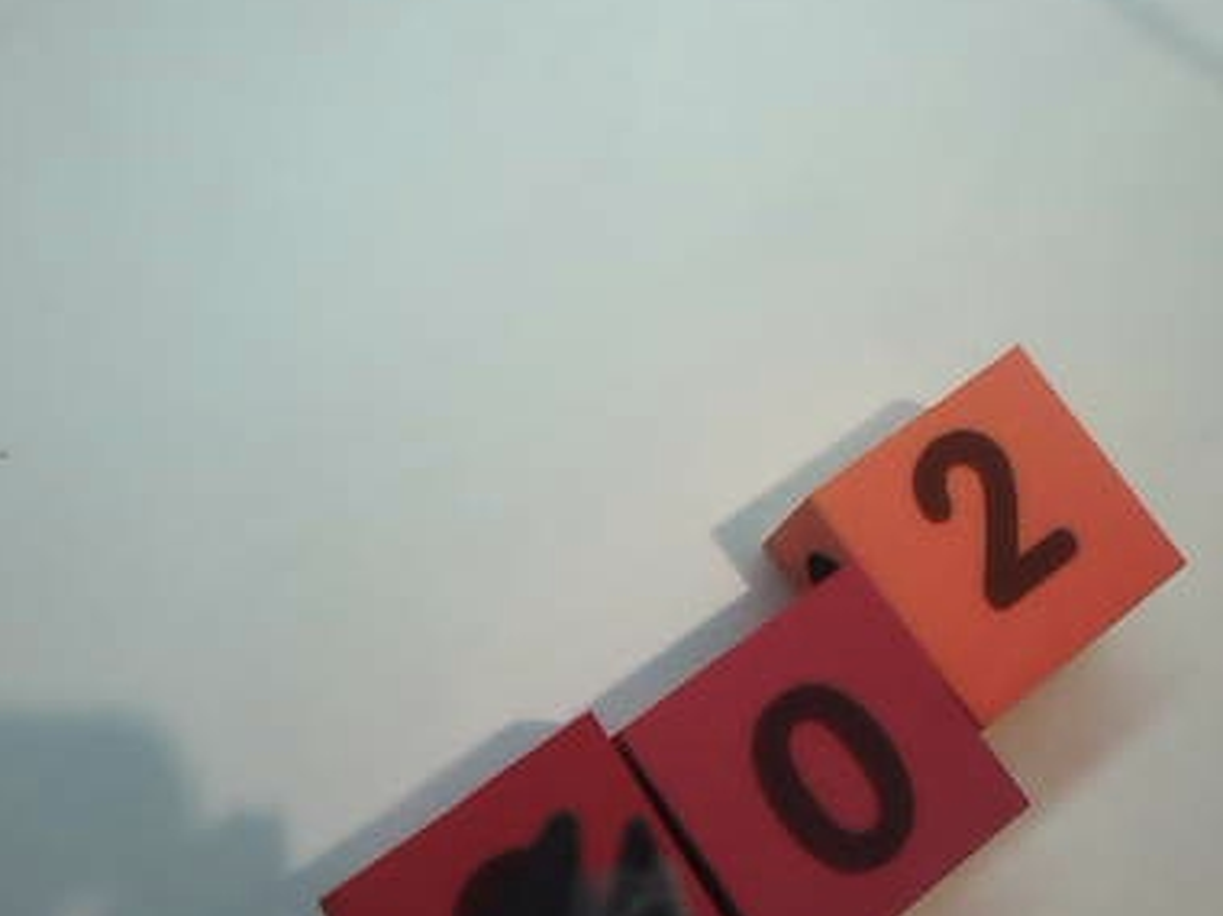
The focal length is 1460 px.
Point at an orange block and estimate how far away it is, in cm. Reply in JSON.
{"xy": [985, 514], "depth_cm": 26.3}
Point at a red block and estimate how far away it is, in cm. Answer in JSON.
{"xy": [821, 769], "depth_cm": 24.3}
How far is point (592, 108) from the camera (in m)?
0.334
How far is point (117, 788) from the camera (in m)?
0.275
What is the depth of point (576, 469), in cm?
30.6
